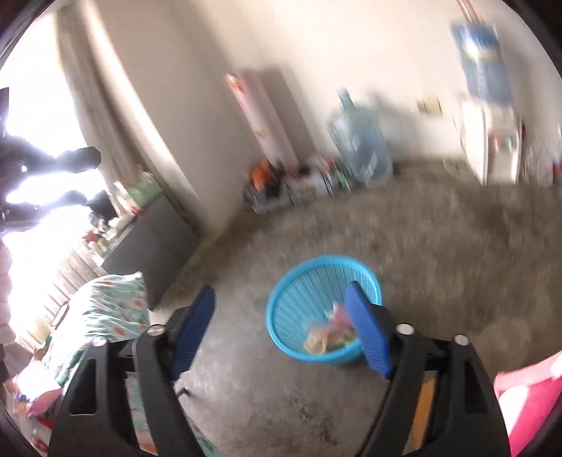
What is the depth value of the point at (x=195, y=121) in cm? Roughly is fine.
Answer: Approx. 114 centimeters
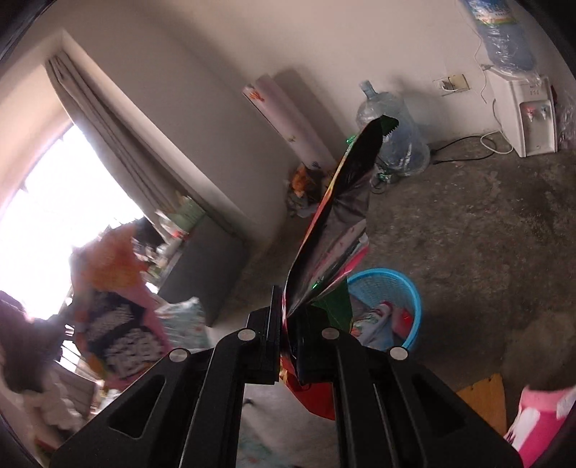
What is the depth value of the point at (x=335, y=338) in cm? Roughly is fine.
Answer: Approx. 7 centimeters
